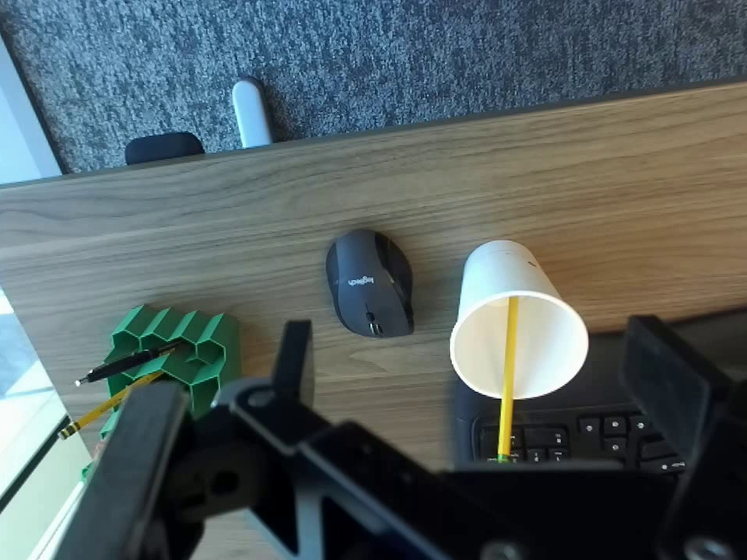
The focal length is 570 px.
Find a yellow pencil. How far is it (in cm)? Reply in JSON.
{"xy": [504, 452], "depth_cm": 44.7}
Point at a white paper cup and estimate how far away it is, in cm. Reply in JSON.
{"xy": [504, 273], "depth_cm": 40.6}
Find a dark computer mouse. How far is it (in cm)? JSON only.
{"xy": [369, 274], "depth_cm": 45.2}
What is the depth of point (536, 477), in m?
0.10
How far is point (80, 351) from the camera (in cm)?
57.4
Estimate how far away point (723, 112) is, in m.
0.41
